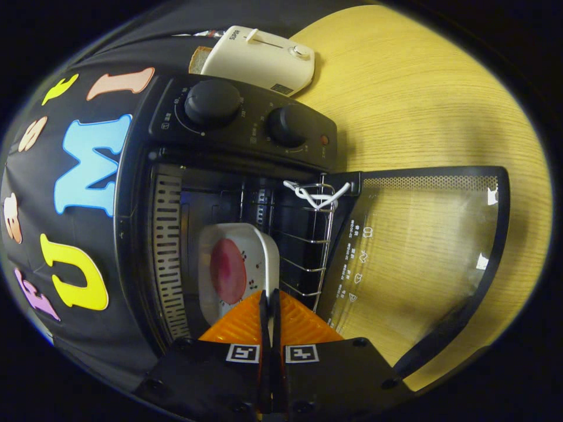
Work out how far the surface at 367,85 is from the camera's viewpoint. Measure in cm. It's about 16.1 cm away.
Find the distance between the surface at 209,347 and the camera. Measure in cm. Maybe 5.3 cm.
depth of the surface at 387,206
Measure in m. Depth: 0.144 m.
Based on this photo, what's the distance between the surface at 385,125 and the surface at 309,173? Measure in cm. Estimated: 10.2 cm.
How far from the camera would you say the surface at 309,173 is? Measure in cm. Its depth is about 15.8 cm.
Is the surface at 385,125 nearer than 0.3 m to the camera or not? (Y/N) Y
